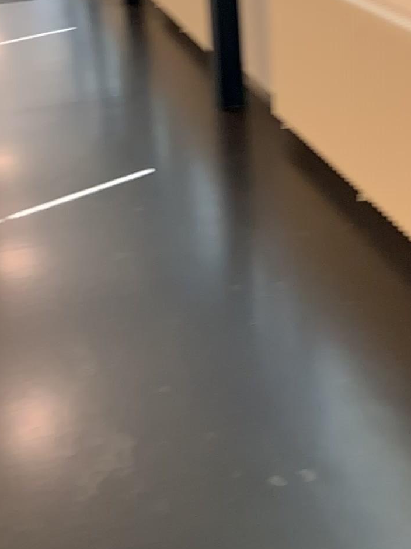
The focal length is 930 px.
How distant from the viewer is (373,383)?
268 centimetres

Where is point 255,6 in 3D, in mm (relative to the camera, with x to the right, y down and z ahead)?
(266, -1422, 4848)

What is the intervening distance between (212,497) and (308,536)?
264 millimetres

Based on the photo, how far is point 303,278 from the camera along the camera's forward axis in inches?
128

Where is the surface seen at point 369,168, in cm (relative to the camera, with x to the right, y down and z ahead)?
(67, -43, 378)

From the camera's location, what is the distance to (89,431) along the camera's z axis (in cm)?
259

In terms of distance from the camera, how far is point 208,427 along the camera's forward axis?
257cm

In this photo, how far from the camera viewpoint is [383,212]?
3.69 metres

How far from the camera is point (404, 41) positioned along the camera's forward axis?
10.6ft

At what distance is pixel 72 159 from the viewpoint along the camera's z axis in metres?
4.42

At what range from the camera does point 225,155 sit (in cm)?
436

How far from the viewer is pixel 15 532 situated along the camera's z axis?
228 cm

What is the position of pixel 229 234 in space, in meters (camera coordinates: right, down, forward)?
(0.09, -0.15, 3.60)
